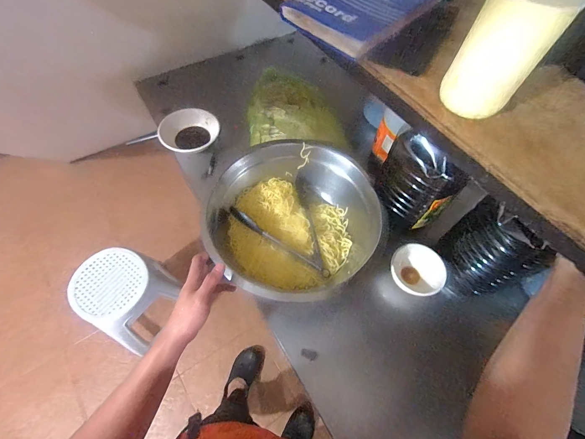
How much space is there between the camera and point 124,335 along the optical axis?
104.5cm

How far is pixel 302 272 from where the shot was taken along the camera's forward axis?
0.569 metres

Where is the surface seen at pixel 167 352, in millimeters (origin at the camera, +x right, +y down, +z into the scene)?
(-173, 185, 403)

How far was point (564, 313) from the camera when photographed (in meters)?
0.343

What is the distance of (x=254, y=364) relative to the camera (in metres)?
1.343

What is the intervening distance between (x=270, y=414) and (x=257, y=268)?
1.077 m

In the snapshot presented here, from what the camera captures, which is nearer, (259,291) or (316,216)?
(259,291)

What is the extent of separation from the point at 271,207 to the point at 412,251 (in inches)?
12.23

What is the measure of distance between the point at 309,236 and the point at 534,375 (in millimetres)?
393

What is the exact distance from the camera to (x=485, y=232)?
0.525 metres

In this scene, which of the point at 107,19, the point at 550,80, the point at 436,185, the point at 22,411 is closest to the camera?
the point at 550,80

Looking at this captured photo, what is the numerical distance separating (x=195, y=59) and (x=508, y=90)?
0.894 m

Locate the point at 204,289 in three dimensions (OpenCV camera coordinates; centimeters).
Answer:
(-12.6, 10.1, 41.8)

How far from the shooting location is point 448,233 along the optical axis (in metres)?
0.583

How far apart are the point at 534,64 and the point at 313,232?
41.9 cm

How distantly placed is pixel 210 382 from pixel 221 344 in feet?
0.570

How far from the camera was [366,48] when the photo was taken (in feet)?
1.195

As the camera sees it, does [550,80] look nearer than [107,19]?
Yes

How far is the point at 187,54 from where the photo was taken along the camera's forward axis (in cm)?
89.8

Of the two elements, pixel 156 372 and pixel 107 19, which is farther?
pixel 107 19

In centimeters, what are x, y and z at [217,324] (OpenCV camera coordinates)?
(-38.8, 54.5, 150.6)

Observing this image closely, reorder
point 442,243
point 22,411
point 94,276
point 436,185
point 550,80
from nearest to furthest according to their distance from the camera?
1. point 550,80
2. point 436,185
3. point 442,243
4. point 94,276
5. point 22,411

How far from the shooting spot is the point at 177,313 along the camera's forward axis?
42.0 centimetres
